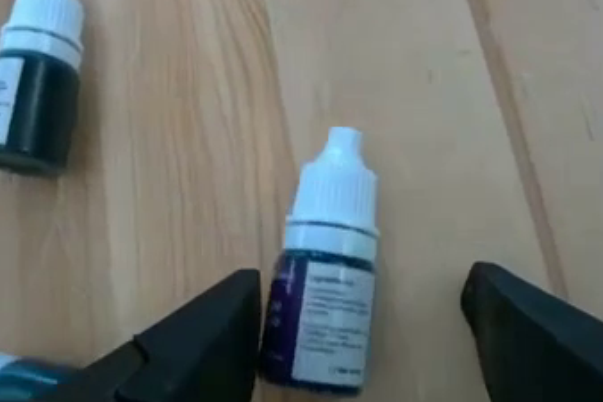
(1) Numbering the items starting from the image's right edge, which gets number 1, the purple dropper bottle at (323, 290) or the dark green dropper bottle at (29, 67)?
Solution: The purple dropper bottle.
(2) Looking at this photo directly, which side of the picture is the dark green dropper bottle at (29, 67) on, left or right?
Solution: Left.
